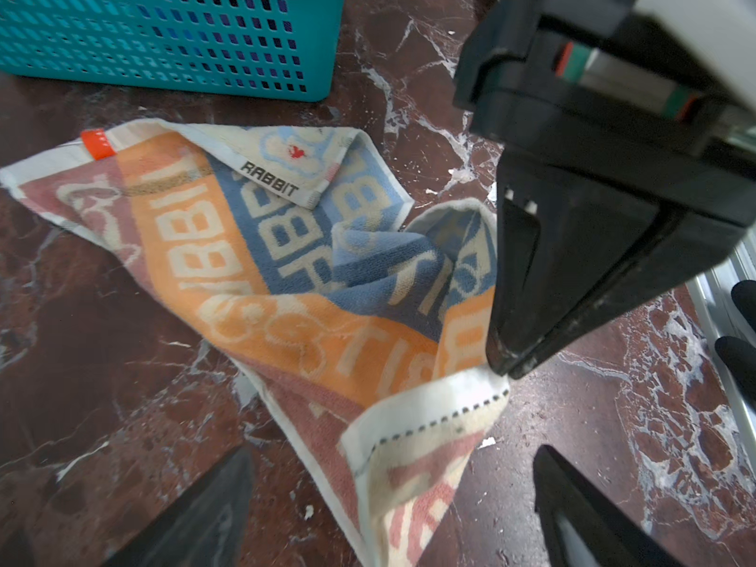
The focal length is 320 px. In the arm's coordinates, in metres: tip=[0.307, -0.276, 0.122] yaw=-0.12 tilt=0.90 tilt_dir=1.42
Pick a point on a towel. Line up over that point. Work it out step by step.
Towel: at (249, 223)
Spot straight below the gripper: (389, 462)
Error right in the picture ~ -0.105 m
Error up in the picture ~ 0.149 m
Picture right, in the arm's axes = (cos(yaw), sin(yaw)) = (cos(-0.12), sin(-0.12)) = (0.993, -0.120)
Picture up, in the arm's axes = (-sin(yaw), cos(yaw)) = (0.120, 0.993)
Move = error right * picture right + error up * picture up = -0.105 * (0.993, -0.120) + 0.149 * (0.120, 0.993) = (-0.086, 0.161) m
Target = tip + move = (0.307, -0.276) + (-0.086, 0.161) = (0.221, -0.115) m
Distance to move = sqrt((-0.086)**2 + 0.161**2) = 0.183 m
Lined up already (within 0.02 m)? 0.183 >= 0.02, so no
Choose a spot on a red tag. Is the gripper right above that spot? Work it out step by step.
Red tag: at (95, 140)
Spot straight below the gripper: (389, 462)
Error right in the picture ~ -0.225 m
Error up in the picture ~ 0.205 m
Picture right, in the arm's axes = (cos(yaw), sin(yaw)) = (cos(-0.12), sin(-0.12)) = (0.993, -0.120)
Picture up, in the arm's axes = (-sin(yaw), cos(yaw)) = (0.120, 0.993)
Move = error right * picture right + error up * picture up = -0.225 * (0.993, -0.120) + 0.205 * (0.120, 0.993) = (-0.199, 0.231) m
Target = tip + move = (0.307, -0.276) + (-0.199, 0.231) = (0.108, -0.045) m
Distance to move = sqrt((-0.199)**2 + 0.231**2) = 0.305 m
Lined up (within 0.02 m)? 0.305 >= 0.02, so no
